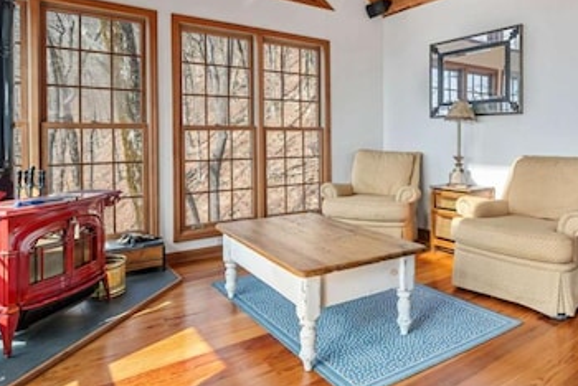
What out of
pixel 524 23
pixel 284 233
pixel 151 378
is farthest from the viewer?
pixel 524 23

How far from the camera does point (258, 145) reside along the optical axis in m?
4.50

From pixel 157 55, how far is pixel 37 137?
108cm

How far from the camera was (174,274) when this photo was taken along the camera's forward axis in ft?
12.2

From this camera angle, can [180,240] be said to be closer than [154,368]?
No

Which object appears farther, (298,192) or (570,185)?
(298,192)

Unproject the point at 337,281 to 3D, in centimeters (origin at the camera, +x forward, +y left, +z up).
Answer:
(223, -25, -42)

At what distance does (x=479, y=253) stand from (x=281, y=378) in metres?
1.58

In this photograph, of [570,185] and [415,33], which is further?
[415,33]

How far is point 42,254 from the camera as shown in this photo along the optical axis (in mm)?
2590

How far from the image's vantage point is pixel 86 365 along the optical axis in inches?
96.5

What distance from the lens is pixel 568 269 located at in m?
2.50

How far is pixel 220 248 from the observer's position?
4351mm

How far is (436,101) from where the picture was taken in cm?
436

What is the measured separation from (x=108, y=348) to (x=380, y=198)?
255cm

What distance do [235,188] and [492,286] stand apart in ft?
8.31

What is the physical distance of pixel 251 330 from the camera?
271 cm

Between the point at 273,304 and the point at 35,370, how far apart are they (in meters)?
1.24

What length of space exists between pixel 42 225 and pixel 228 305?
3.84 ft

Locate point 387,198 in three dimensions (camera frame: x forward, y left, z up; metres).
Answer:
(4.25, -0.96, -0.04)

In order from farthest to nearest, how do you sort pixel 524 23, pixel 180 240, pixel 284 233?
1. pixel 180 240
2. pixel 524 23
3. pixel 284 233

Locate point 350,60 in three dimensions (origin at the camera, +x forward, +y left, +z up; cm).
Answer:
(488, -71, 151)

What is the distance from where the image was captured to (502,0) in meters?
3.60
